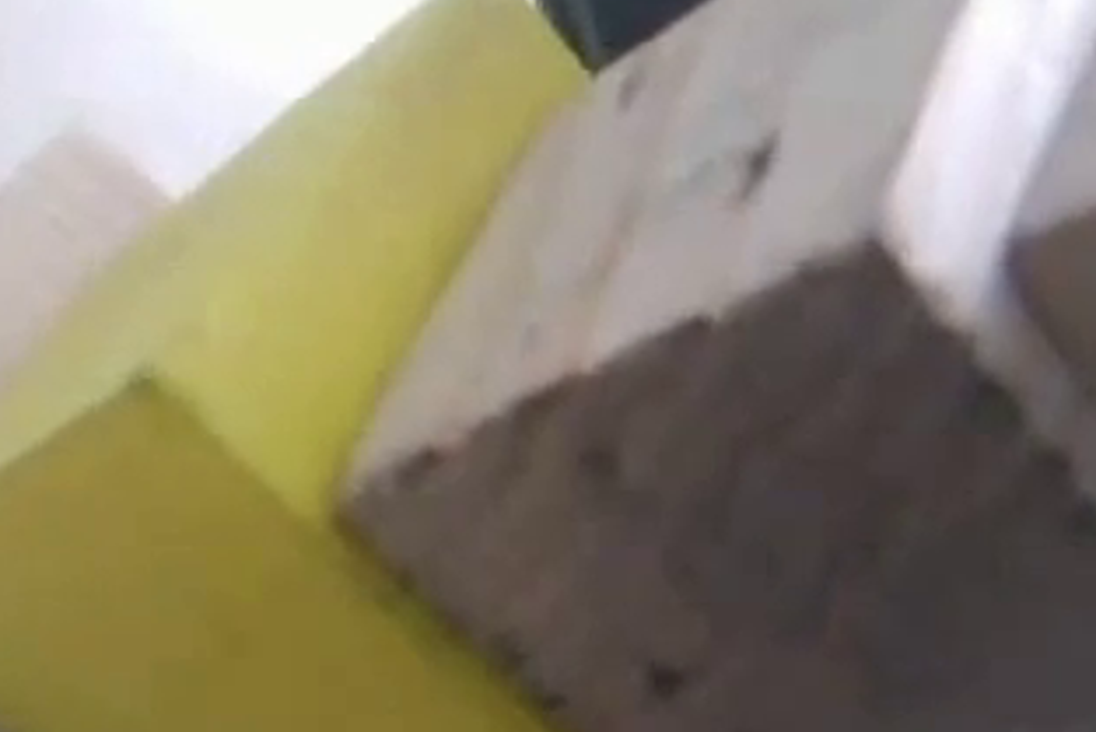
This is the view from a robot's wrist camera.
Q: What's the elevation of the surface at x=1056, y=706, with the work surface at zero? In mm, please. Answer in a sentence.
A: Its height is 174 mm.
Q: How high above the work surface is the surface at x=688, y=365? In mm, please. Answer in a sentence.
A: Its height is 169 mm.
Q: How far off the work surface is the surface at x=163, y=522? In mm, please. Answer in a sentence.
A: Its height is 123 mm.
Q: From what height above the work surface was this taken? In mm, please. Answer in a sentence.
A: The camera is at 232 mm.
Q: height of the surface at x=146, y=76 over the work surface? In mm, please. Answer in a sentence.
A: Its height is 0 mm.
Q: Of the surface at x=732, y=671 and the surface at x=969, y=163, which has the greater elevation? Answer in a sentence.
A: It's the surface at x=969, y=163.
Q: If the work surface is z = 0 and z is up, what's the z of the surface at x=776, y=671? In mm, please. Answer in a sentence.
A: Its height is 158 mm.
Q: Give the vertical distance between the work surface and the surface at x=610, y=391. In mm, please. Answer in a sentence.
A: Its height is 163 mm.
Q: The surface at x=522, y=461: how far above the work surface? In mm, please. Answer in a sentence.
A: Its height is 153 mm.
